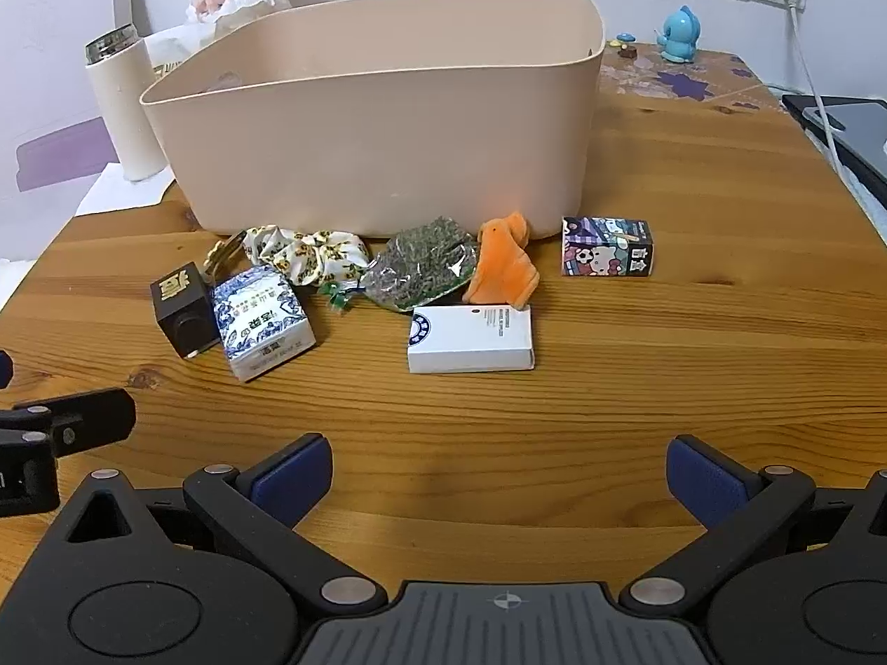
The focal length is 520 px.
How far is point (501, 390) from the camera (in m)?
0.245
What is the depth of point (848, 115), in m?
0.555
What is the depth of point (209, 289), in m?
0.273
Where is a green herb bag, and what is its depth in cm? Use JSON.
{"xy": [422, 262], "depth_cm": 26.9}
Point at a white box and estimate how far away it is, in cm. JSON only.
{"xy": [471, 339], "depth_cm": 24.7}
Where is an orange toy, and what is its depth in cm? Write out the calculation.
Pixel: (506, 261)
Endpoints: (480, 254), (536, 268)
Apparent span = √((536 − 480)² + (268 − 254)²) = 58 px
Real span ≈ 2.8 cm
Depth = focal length × real span / apparent span = 520 × 2.8 / 58 = 25.1 cm
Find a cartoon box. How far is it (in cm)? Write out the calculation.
Pixel: (606, 247)
Endpoints: (562, 246), (654, 246)
Apparent span = 654 − 562 = 92 px
Real span ≈ 5.2 cm
Depth = focal length × real span / apparent span = 520 × 5.2 / 92 = 29.4 cm
